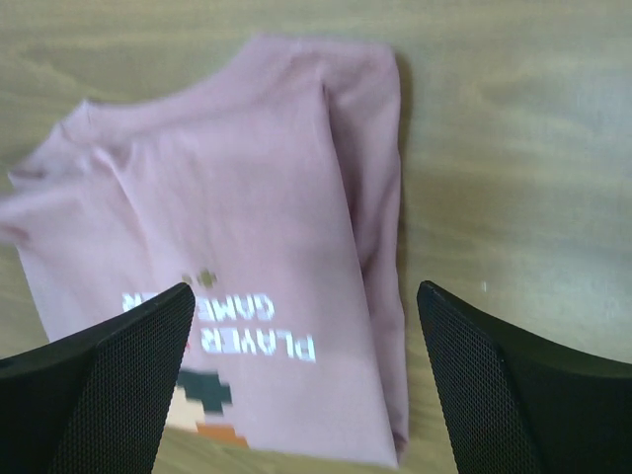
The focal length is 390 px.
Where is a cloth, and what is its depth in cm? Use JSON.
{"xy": [247, 187], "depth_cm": 20.0}
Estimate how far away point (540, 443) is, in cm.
6.7
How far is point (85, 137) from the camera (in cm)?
26.1
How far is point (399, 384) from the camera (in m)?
0.232
